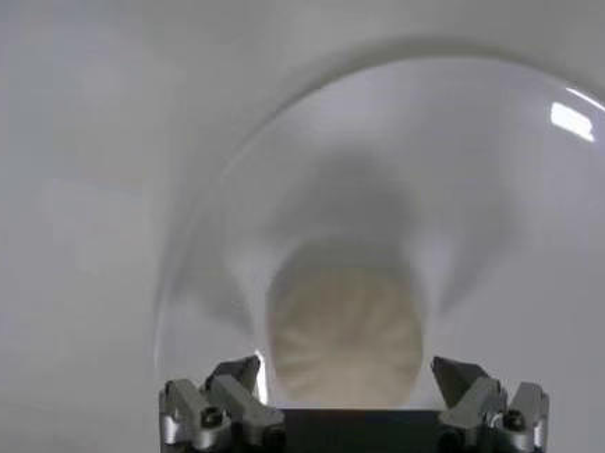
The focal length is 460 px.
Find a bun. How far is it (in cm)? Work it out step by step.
Position in the image: (342, 333)
Edges: (269, 338), (421, 338)
Apparent span = 421 - 269 = 152 px
Real span ≈ 8.4 cm
Distance = focal length × real span / apparent span = 460 × 8.4 / 152 = 25.4 cm
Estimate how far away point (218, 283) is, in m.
0.242
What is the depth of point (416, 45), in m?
0.265
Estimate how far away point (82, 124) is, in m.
0.251
